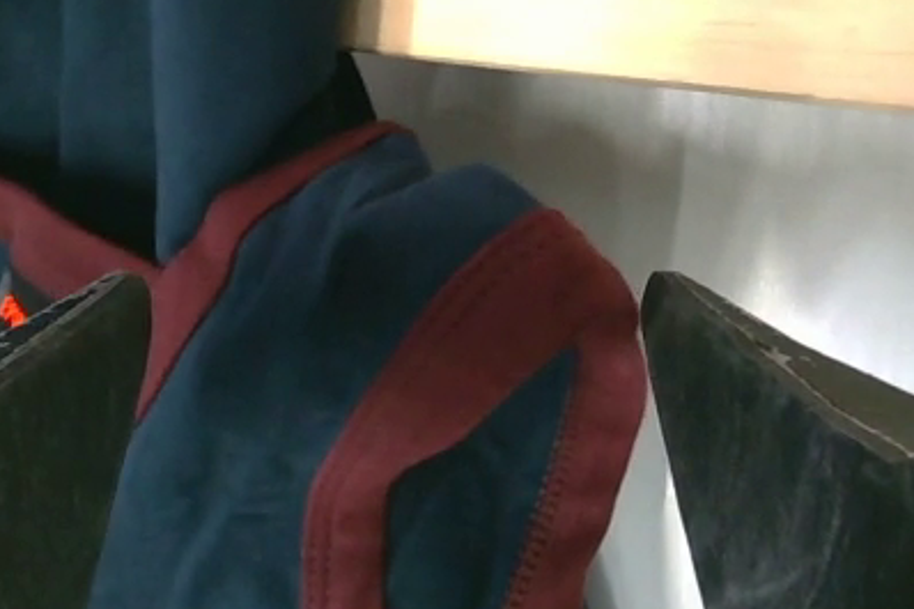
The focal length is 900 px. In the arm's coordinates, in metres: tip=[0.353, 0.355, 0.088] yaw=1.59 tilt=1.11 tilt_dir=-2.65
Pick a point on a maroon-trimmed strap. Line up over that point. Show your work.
Maroon-trimmed strap: pixel (58, 256)
Where the gripper would land: (603, 278)
Gap right in the picture ~ -0.080 m
Gap up in the picture ~ 0.005 m
Picture right, in the arm's axes = (cos(yaw), sin(yaw)) = (cos(1.59), sin(1.59)) = (-0.019, 1.000)
Picture up, in the arm's axes = (-sin(yaw), cos(yaw)) = (-1.000, -0.019)
Move = gap right * picture right + gap up * picture up = -0.080 * (-0.019, 1.000) + 0.005 * (-1.000, -0.019) = (-0.003, -0.080) m
Goal = tip + move = (0.353, 0.355) + (-0.003, -0.080) = (0.350, 0.275) m
Distance to move = sqrt((-0.003)**2 + (-0.080)**2) = 0.080 m
Lined up before the move (within 0.02 m)? 0.080 >= 0.02, so no
